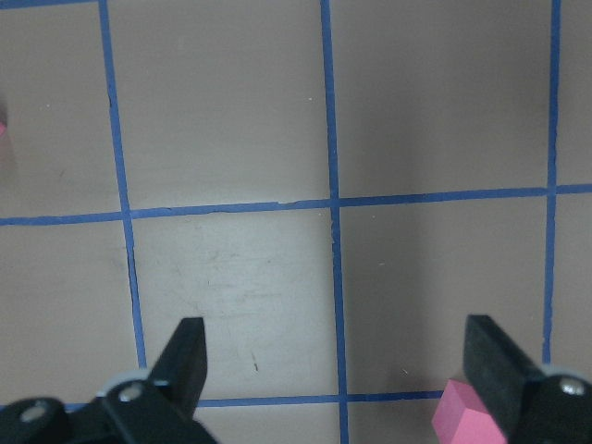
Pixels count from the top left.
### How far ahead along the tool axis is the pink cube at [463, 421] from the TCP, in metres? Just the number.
0.253

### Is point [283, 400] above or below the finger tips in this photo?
below

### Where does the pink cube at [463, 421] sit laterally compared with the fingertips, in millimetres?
150 to the right

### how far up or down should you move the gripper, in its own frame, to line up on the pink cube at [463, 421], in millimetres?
226 down

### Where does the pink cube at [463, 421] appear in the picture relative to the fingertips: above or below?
below

